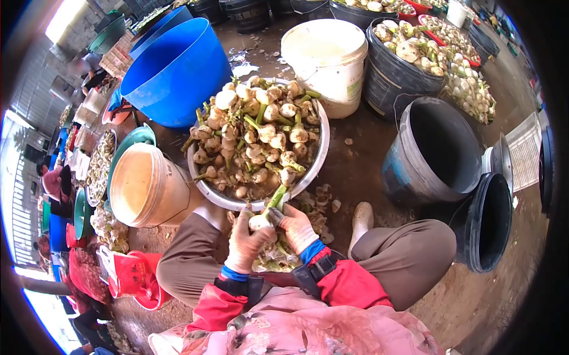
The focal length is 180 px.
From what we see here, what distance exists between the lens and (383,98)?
621 mm

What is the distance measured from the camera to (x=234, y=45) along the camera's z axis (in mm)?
1348

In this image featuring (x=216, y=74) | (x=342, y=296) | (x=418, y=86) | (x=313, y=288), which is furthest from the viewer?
(x=216, y=74)

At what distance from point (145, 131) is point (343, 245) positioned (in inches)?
47.68

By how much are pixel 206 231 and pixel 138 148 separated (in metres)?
0.42

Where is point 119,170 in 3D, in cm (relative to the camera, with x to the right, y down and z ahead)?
(-65.6, -1.0, 54.8)

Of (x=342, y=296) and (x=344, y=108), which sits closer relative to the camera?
(x=342, y=296)

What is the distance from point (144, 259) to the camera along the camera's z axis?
51.6 centimetres

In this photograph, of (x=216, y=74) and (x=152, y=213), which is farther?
(x=216, y=74)

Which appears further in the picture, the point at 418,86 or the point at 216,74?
the point at 216,74

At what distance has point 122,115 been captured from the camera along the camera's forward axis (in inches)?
45.96

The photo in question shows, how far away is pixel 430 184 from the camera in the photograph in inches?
13.34

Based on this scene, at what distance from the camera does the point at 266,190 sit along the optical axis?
0.61 m

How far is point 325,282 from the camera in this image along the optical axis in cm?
30.1

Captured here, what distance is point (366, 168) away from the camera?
0.72 meters

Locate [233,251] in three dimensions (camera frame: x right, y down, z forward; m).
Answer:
(-0.091, 0.165, 0.350)

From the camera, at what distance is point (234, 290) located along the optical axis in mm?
315

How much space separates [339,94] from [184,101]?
65.8cm

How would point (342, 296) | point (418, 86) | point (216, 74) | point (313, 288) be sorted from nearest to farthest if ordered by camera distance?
point (342, 296) → point (313, 288) → point (418, 86) → point (216, 74)

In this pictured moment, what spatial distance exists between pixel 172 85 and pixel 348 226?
0.92m

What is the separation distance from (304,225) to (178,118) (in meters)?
0.79

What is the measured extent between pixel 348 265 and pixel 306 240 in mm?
105

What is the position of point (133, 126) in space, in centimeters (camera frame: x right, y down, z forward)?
(-138.8, -44.9, 130.4)
